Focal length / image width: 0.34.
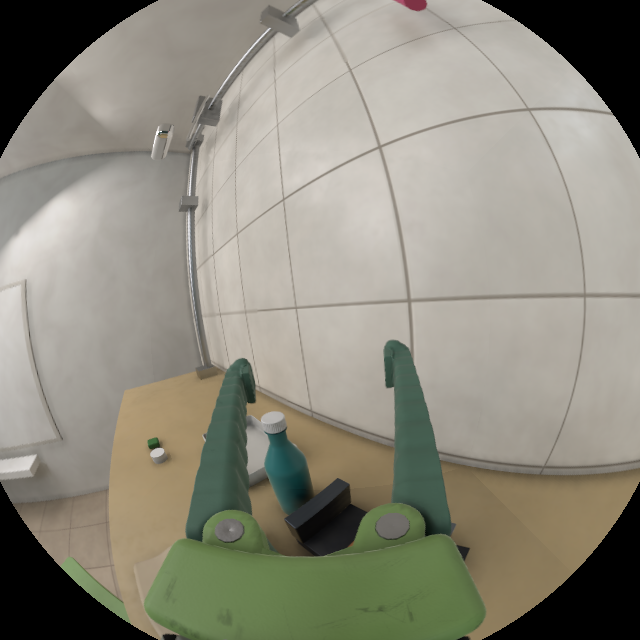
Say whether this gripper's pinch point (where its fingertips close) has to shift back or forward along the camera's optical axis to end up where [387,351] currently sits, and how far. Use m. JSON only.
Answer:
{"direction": "back", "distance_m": 0.030}

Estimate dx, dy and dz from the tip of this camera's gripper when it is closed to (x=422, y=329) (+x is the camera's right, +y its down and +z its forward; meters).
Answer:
(0.173, -0.036, 0.104)

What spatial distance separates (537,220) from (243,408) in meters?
0.42

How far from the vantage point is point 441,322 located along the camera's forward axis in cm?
30.7

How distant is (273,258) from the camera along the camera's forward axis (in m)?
0.59

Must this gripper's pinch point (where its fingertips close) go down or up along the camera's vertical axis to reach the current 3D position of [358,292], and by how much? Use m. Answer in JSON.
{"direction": "up", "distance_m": 0.105}

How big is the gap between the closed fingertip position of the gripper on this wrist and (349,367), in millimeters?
247

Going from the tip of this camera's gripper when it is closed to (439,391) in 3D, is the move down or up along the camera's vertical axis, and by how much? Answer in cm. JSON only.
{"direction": "down", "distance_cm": 7.3}

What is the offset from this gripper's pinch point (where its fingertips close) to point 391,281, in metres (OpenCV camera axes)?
(0.126, -0.118, 0.130)

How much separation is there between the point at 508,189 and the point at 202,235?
132.7cm

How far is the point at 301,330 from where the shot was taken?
1.815ft

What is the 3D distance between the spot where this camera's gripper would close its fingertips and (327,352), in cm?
27.4

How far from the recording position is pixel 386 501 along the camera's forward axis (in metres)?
0.26

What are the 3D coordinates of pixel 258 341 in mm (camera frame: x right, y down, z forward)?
(-215, 75, 732)

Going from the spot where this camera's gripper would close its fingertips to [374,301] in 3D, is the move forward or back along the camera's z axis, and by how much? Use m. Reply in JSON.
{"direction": "forward", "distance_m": 0.162}

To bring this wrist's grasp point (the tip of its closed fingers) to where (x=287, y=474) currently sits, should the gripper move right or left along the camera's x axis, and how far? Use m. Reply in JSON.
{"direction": "left", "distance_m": 0.042}

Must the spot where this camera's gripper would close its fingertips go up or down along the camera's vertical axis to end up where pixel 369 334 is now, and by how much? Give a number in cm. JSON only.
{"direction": "up", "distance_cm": 2.3}

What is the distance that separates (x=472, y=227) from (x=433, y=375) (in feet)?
0.81

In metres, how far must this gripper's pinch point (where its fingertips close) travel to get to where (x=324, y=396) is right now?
0.34

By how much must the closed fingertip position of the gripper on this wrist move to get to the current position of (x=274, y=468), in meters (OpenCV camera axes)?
(-0.060, 0.150, 0.013)
